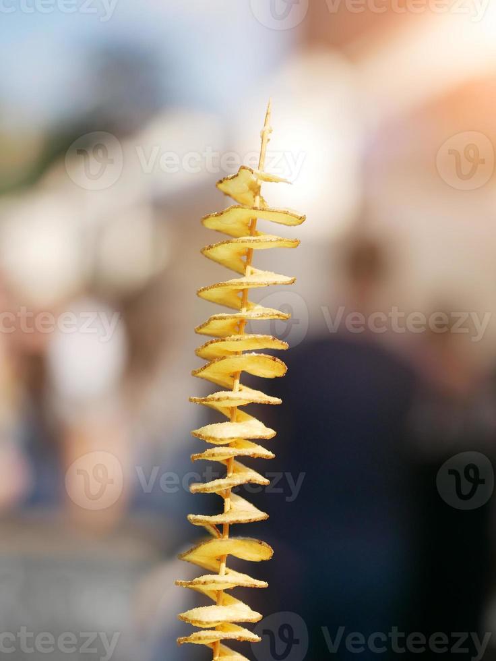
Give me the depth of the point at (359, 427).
Approximately 28.2in
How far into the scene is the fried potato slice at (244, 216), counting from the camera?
Approximately 22.1in
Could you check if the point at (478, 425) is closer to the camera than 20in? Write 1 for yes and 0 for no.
0
